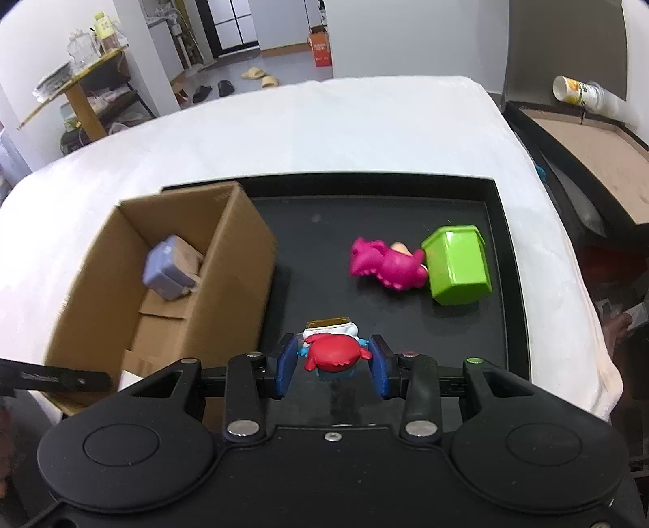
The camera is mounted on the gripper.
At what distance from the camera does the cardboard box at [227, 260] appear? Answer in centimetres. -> 18.1 centimetres or so.
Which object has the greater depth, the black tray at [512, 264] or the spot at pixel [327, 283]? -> It would be the spot at pixel [327, 283].
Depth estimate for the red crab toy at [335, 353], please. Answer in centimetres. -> 12.1 centimetres from the camera.
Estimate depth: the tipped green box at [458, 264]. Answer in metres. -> Roughly 0.202 metres.
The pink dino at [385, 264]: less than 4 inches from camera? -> no
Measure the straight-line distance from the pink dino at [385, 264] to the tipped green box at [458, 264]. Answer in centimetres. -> Approximately 5.6 centimetres.
